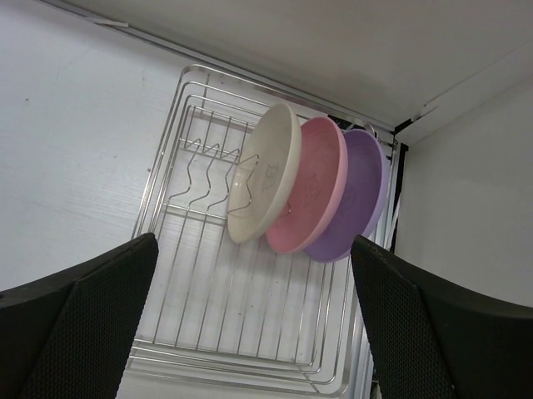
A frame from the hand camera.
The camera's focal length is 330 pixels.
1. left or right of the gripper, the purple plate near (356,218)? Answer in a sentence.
To reach the purple plate near (356,218), the hand has to go right.
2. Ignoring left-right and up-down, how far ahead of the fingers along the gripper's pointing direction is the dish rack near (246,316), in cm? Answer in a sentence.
In the gripper's forward direction, the gap from the tips to the dish rack near (246,316) measures 10.4 centimetres.
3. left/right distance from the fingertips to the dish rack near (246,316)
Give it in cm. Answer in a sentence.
The side-to-side move that centers the gripper on the dish rack near (246,316) is 2.6 centimetres to the left.
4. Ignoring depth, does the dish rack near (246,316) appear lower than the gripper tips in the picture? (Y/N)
Y.
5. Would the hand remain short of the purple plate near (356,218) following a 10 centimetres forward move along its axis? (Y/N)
Y
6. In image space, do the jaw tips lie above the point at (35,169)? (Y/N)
N.
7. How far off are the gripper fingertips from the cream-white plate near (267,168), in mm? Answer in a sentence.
From the fingertips, the distance to the cream-white plate near (267,168) comes to 327 millimetres.
